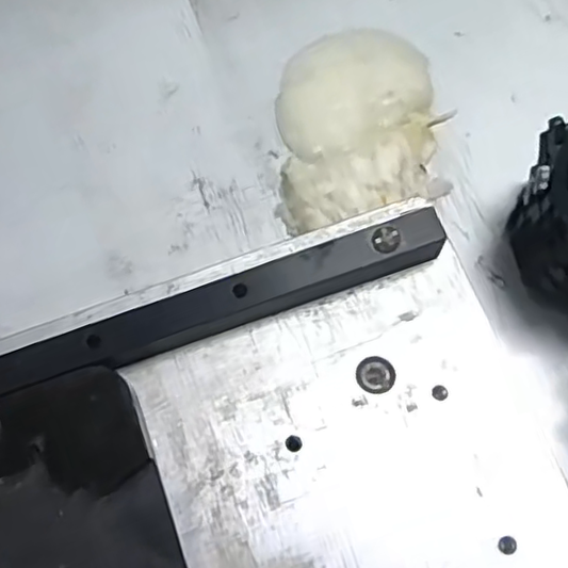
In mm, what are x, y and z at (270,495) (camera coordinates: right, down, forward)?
(-4, 54, 172)

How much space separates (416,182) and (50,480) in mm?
155

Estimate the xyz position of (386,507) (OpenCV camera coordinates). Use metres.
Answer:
(0.025, 0.056, 0.171)

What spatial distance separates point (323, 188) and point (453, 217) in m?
0.045

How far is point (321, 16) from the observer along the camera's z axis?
0.278m

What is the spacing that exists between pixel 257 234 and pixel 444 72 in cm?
10.0

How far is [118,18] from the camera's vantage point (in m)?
0.251

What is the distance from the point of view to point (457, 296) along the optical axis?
0.192 m

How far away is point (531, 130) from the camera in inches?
10.09

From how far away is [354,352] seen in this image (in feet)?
0.612

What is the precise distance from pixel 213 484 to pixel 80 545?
36mm

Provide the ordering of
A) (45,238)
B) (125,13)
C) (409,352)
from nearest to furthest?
(409,352)
(45,238)
(125,13)

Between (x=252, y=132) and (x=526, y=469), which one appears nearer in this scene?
(x=526, y=469)

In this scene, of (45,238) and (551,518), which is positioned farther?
(45,238)

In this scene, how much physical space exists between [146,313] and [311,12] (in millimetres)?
155

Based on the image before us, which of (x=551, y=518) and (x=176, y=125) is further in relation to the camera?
(x=176, y=125)

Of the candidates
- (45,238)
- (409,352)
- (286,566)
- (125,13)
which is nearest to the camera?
(286,566)

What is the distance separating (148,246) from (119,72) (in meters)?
0.067

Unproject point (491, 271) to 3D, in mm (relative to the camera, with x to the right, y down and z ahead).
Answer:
(68, -3, 236)

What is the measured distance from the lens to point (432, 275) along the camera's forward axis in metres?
0.194

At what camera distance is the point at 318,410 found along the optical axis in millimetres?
181

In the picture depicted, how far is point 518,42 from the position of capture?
0.268 m

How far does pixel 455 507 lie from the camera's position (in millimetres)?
171
